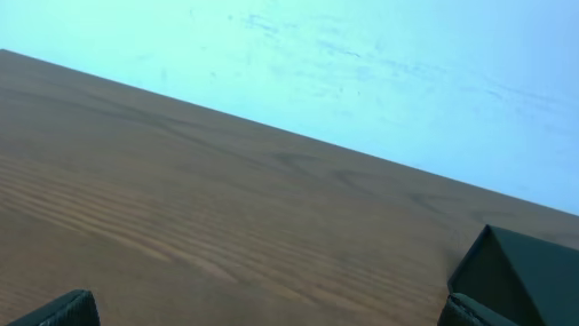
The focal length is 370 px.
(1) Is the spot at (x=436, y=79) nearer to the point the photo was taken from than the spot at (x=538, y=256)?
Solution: no
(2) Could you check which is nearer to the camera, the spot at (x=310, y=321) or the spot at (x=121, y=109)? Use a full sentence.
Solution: Looking at the spot at (x=310, y=321) and the spot at (x=121, y=109), what sits nearer the lens is the spot at (x=310, y=321).
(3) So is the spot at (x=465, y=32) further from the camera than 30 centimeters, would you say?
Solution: yes
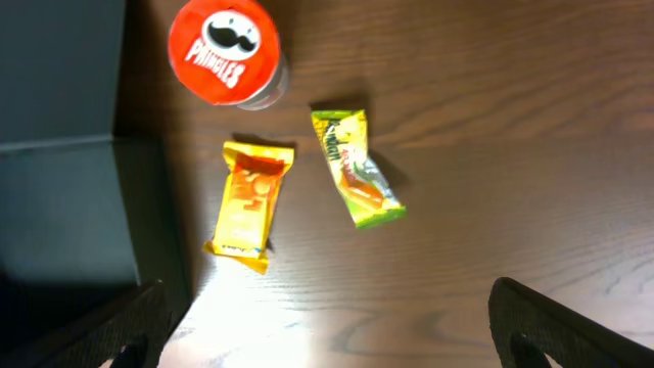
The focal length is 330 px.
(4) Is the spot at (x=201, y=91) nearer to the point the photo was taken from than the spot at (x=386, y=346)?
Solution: yes
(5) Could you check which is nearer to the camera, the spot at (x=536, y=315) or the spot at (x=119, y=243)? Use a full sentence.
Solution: Looking at the spot at (x=536, y=315) and the spot at (x=119, y=243), what sits nearer the lens is the spot at (x=536, y=315).
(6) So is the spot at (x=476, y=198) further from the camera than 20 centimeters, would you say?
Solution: yes
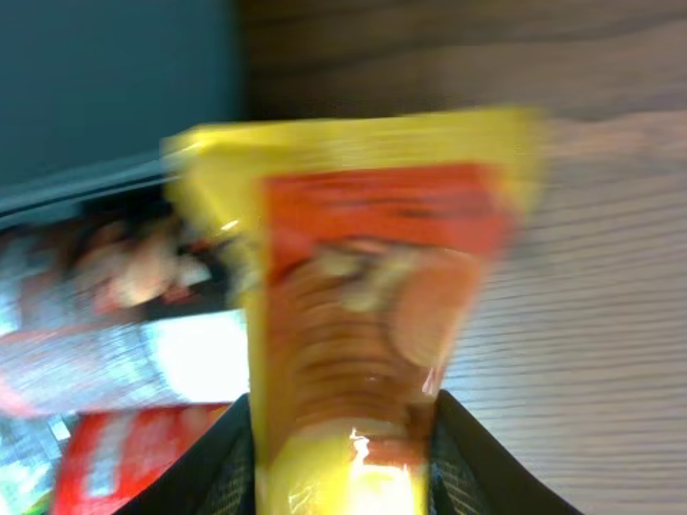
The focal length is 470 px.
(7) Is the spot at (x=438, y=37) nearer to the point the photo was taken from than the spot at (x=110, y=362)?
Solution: no
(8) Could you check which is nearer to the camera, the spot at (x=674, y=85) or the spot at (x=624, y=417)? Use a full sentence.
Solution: Looking at the spot at (x=674, y=85) and the spot at (x=624, y=417), what sits nearer the lens is the spot at (x=674, y=85).
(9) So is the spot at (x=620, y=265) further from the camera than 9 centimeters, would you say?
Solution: yes
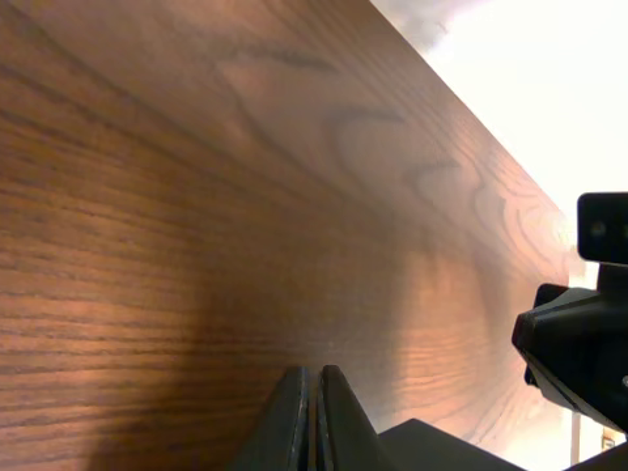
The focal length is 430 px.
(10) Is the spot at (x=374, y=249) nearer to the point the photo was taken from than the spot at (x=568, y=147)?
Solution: yes
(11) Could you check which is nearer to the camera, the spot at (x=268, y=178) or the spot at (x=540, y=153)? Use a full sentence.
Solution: Looking at the spot at (x=268, y=178) and the spot at (x=540, y=153), what sits nearer the lens is the spot at (x=268, y=178).
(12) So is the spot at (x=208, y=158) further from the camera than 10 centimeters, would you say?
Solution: yes
